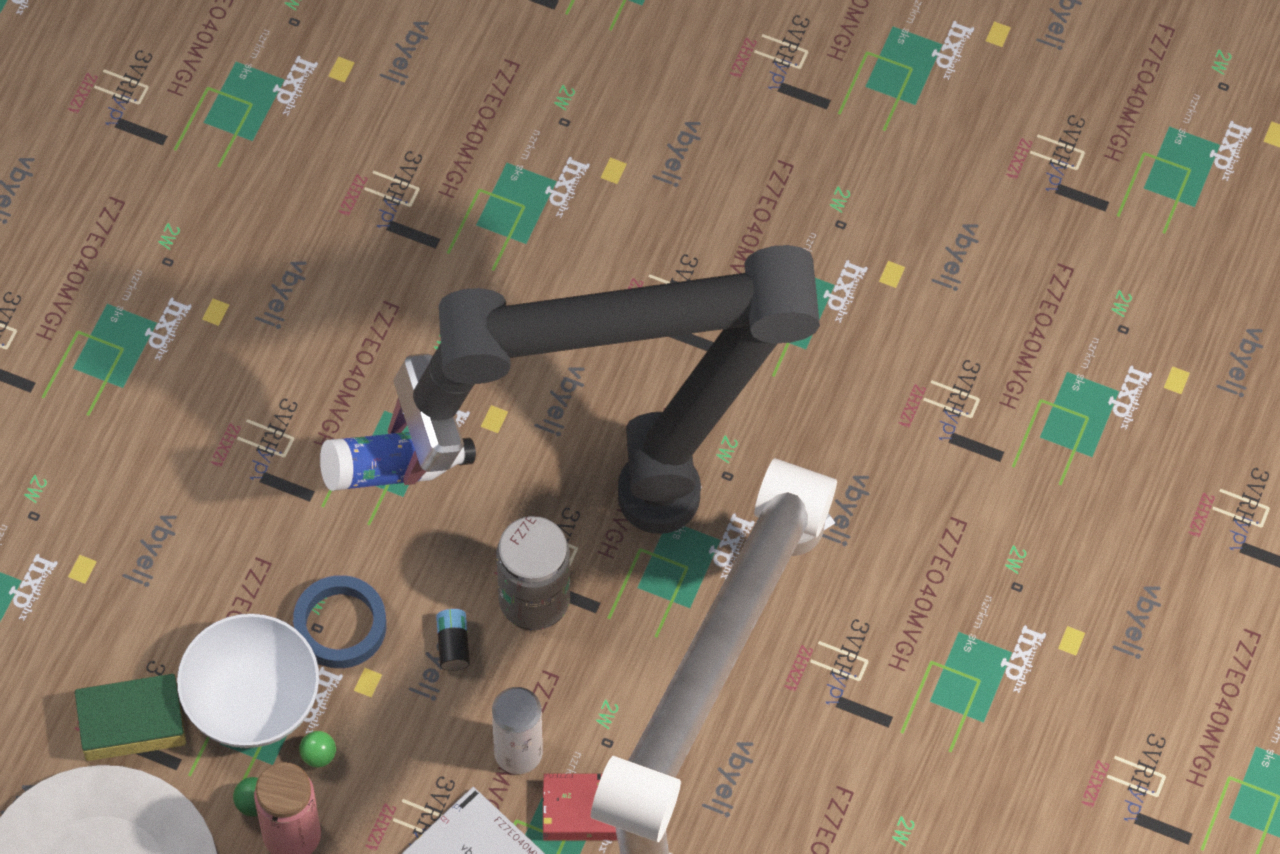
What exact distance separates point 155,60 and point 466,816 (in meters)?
1.03

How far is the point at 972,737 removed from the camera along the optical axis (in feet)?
15.10

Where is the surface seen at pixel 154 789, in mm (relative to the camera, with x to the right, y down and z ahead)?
(-530, 396, 4552)

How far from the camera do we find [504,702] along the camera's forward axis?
447.0 cm

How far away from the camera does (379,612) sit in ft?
15.20

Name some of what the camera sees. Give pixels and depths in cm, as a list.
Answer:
- box [572, 809]: 453.1 cm
- bowl [248, 680]: 461.7 cm

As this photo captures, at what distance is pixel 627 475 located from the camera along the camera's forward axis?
469.5 cm

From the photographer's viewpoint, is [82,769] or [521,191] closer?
[82,769]

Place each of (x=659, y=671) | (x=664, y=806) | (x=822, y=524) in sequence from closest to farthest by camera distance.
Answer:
(x=664, y=806)
(x=822, y=524)
(x=659, y=671)

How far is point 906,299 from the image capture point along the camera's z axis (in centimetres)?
483.3

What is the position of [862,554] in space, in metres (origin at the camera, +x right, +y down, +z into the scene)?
(0.250, 0.144, 4.694)

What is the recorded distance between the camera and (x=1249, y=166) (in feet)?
16.12

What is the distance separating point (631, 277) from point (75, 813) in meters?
0.90

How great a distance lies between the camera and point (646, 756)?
13.155 feet

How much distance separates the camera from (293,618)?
462.8 centimetres

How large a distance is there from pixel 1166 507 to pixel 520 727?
31.68 inches

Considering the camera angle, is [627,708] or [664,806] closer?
[664,806]

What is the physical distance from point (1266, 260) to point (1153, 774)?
0.66 m
